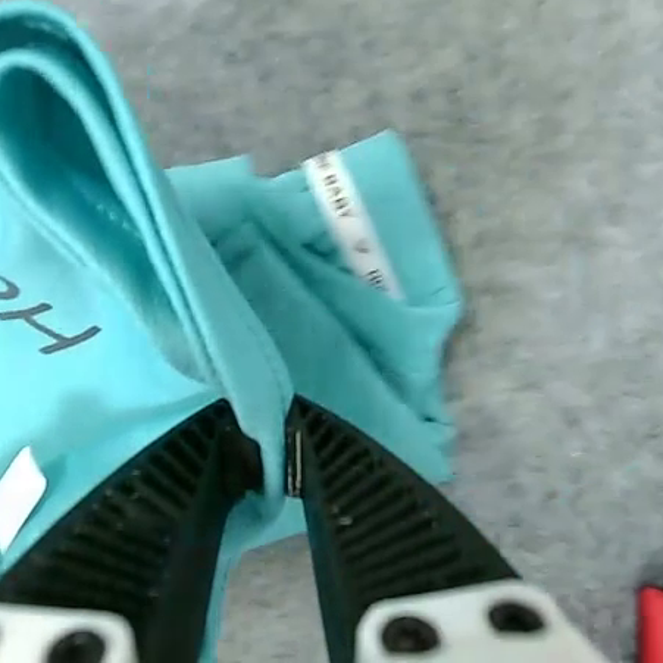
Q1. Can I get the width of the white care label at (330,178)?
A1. 1.3 cm.

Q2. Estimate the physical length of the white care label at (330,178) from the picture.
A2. 4.8 cm.

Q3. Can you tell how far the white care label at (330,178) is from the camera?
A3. 21.6 cm.

